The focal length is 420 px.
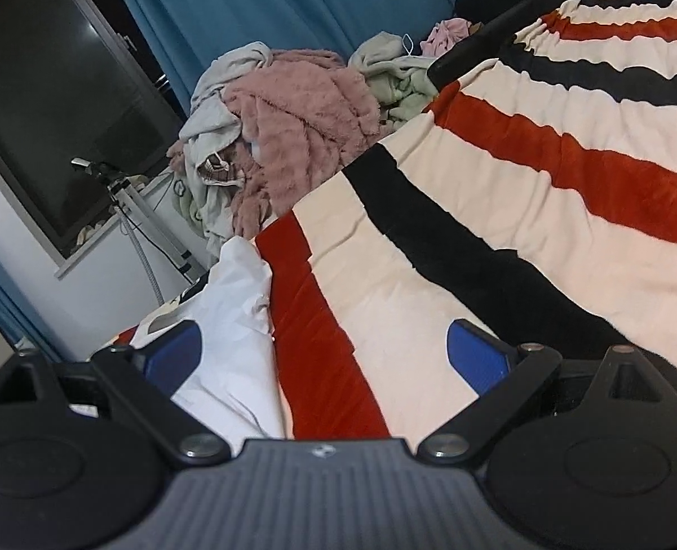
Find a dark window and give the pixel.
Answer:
(37, 85)

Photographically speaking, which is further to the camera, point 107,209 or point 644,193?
point 107,209

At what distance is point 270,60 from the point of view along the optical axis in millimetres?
1349

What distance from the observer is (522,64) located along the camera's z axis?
2.154 feet

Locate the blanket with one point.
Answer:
(572,192)

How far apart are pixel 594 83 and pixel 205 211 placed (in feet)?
4.11

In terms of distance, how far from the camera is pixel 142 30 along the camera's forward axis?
1416 millimetres

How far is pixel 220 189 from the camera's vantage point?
4.463ft

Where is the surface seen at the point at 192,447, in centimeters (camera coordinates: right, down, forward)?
(-2.3, 2.8, 6.0)

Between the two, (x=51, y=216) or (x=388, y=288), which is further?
(x=51, y=216)

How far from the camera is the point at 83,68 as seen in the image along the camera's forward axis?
1573 millimetres

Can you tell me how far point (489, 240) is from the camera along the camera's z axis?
0.41m

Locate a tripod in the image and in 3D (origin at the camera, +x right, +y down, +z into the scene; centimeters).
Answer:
(133, 209), at (-79.3, -23.9, 146.3)

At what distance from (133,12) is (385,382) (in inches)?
72.06

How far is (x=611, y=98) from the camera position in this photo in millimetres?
435

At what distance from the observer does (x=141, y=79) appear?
1681mm

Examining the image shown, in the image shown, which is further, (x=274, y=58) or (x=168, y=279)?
(x=168, y=279)

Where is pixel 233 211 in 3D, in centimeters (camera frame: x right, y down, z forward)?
(-35.9, -21.4, 138.8)

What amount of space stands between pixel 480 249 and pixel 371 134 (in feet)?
3.17

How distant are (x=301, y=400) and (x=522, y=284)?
0.23m
